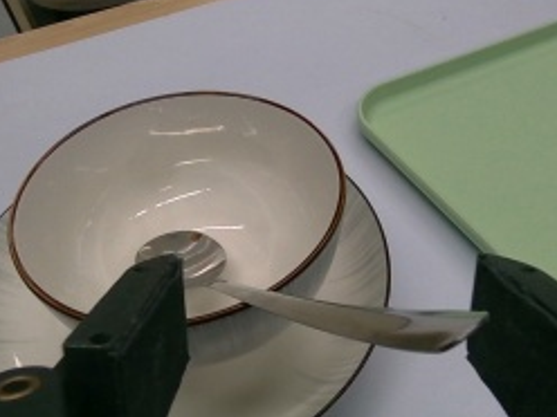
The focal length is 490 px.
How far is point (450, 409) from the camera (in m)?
0.187
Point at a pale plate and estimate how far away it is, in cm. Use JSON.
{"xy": [250, 400], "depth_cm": 18.4}
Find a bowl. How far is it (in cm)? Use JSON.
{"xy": [214, 164], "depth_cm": 21.3}
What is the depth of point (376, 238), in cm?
20.3
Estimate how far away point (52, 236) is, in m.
0.180
